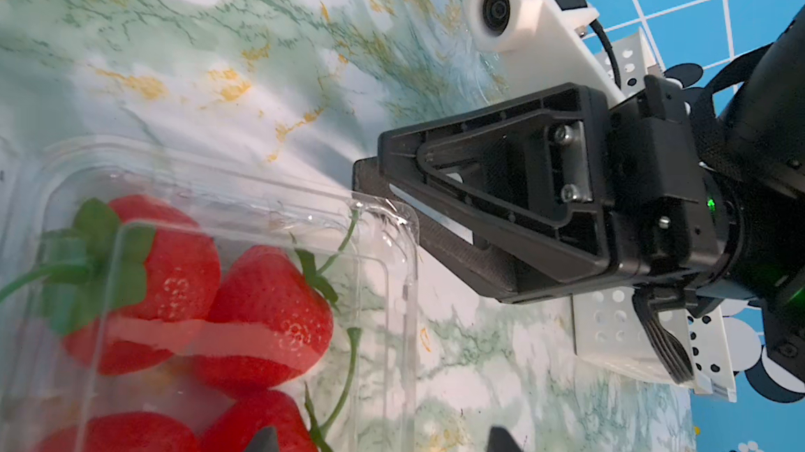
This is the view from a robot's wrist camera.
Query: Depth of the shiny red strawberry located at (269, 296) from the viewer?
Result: 14 cm
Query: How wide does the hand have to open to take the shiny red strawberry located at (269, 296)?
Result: 4 cm
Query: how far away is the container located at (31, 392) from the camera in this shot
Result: 12 cm
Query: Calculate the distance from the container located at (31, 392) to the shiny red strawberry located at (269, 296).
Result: 6 cm
